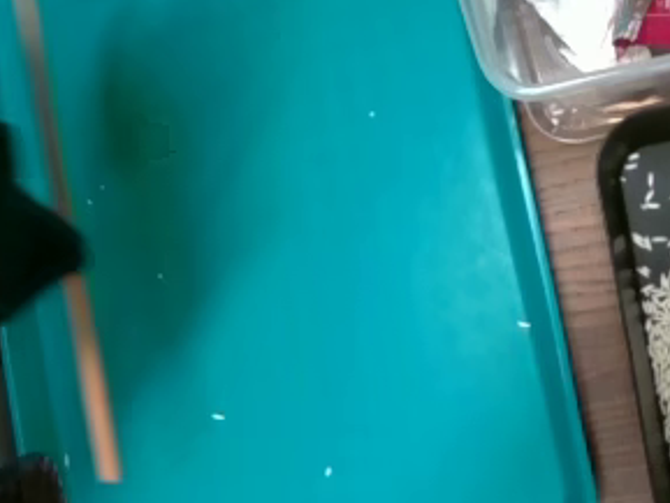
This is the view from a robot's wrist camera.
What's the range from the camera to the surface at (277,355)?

39.7cm

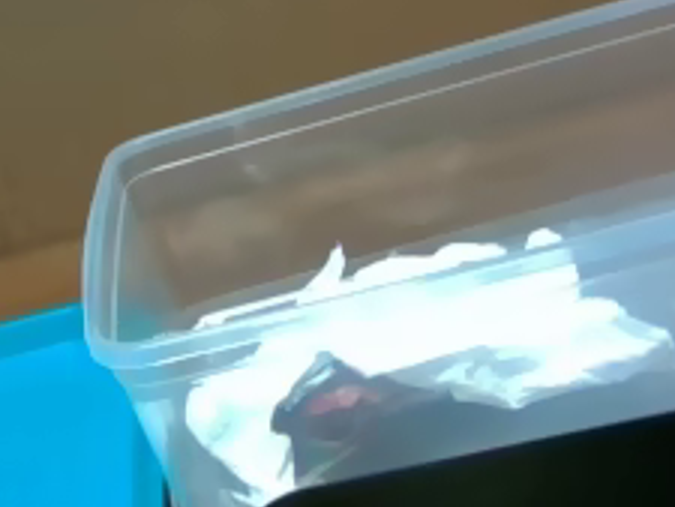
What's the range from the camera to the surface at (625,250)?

29.4cm

